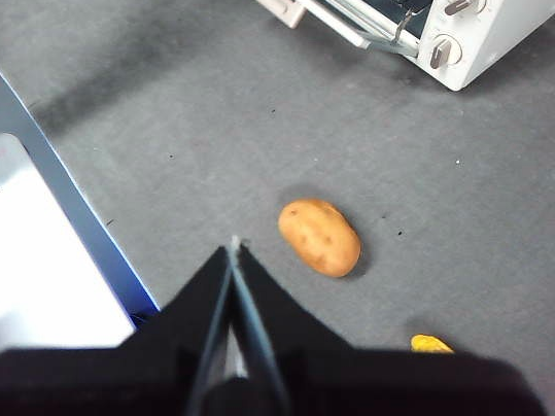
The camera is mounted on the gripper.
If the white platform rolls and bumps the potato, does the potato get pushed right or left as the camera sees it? right
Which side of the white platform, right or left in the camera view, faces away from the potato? left
